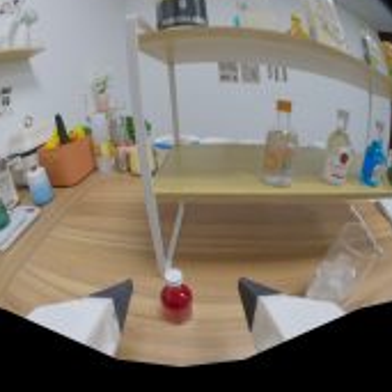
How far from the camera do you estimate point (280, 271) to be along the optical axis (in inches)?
11.73

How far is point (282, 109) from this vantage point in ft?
0.612

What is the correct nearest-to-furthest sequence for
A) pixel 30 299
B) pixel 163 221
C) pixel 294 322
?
1. pixel 294 322
2. pixel 30 299
3. pixel 163 221

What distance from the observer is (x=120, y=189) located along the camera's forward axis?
57.0 cm

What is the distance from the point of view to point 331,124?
1.767 m

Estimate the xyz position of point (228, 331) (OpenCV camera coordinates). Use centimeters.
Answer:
(4.5, 17.8, 21.7)

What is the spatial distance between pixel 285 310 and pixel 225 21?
2.166 metres

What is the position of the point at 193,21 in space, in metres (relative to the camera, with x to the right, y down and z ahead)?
(0.002, -0.166, 0.136)

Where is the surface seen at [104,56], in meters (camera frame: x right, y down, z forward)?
(-0.726, -1.138, 1.201)

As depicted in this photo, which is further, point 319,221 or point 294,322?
point 319,221

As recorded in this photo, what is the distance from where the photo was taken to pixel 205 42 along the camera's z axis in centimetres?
15.6

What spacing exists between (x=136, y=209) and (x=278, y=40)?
446 mm

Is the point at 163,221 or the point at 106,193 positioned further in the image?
the point at 106,193

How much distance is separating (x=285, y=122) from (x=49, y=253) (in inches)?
18.51

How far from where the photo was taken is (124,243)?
0.368 metres

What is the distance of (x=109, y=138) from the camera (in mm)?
630

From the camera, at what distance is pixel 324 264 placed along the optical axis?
19.7 cm

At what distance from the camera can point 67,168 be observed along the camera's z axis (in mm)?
550

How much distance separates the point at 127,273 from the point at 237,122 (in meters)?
1.883

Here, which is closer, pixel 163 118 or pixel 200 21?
pixel 200 21

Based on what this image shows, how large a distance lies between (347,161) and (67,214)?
59.8cm

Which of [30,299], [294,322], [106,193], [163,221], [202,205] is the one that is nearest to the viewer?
[294,322]

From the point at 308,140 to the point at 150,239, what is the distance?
2.137m
